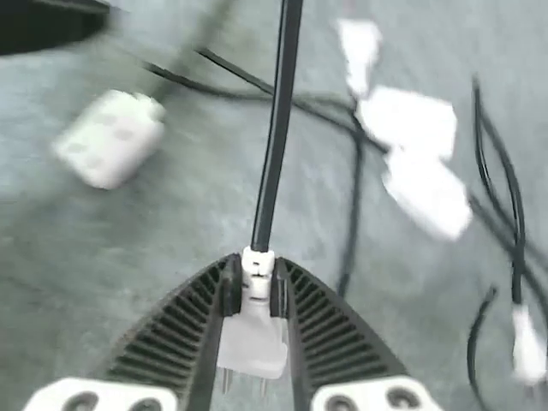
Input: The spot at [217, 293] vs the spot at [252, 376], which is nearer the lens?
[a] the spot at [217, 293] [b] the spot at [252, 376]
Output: [a]
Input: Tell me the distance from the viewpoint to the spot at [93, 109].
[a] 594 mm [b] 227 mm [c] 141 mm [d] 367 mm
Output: [b]
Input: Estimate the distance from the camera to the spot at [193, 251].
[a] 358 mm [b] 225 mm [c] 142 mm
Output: [b]
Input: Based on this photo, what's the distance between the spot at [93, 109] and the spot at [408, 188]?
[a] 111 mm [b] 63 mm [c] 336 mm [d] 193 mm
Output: [d]
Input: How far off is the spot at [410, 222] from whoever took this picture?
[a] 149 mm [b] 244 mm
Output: [b]
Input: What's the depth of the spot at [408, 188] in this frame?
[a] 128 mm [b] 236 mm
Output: [b]
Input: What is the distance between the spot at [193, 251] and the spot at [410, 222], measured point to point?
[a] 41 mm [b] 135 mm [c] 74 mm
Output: [b]
